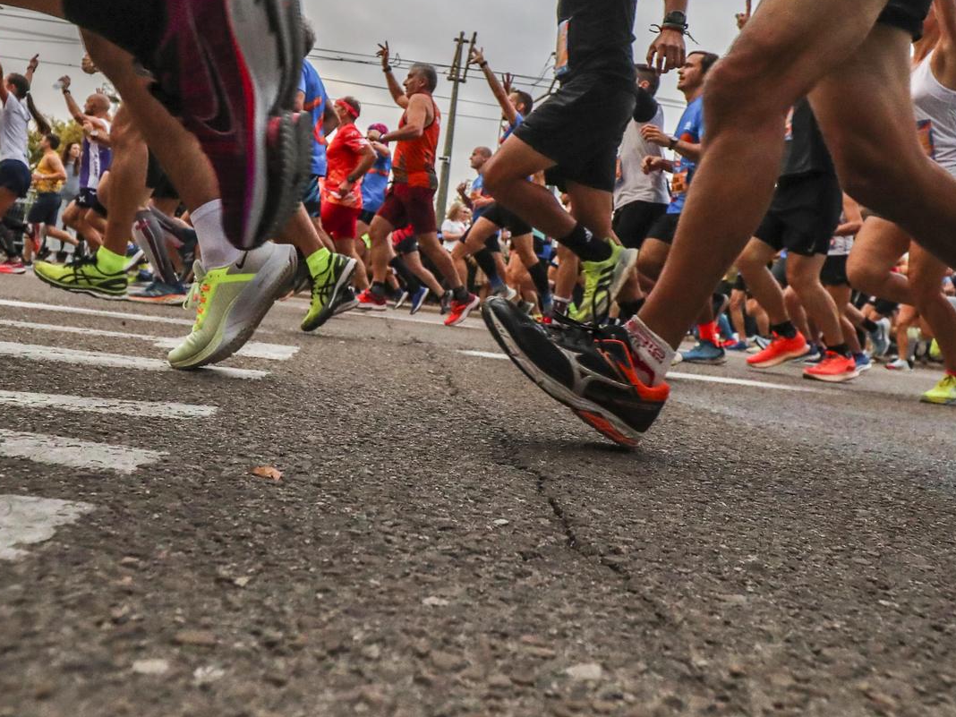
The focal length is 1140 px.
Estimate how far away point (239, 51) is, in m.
1.170
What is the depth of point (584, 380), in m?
1.498
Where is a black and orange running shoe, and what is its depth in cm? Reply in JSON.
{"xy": [580, 368], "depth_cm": 149.9}
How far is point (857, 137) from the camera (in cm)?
163.9
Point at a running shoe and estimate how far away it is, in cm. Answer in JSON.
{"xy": [236, 69], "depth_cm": 117.2}
